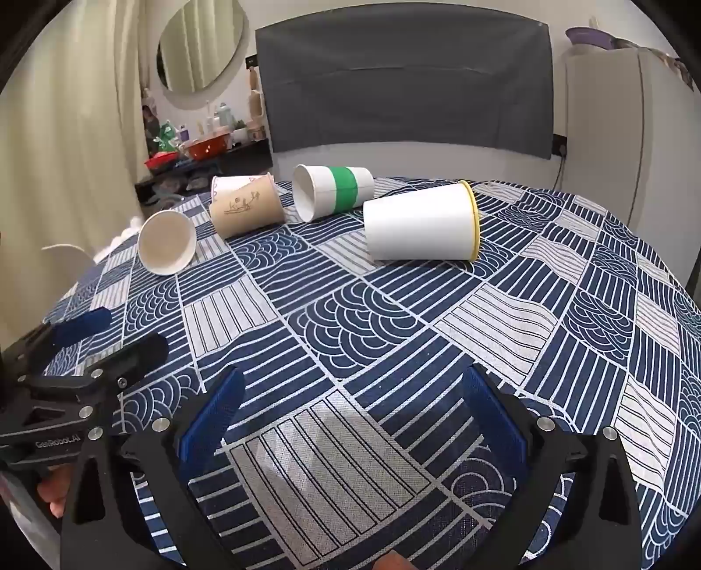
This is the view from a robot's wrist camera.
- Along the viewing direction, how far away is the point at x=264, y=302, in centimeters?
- Estimated at 21.0 centimeters.
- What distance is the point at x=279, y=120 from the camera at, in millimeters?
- The camera is 930 millimeters from the point at x=279, y=120.
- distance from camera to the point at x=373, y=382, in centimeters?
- 14.6 centimeters.
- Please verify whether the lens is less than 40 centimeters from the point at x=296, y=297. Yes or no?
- Yes
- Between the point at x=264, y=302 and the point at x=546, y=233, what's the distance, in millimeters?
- It comes to 332 millimeters.
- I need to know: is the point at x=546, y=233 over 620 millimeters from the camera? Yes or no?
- No
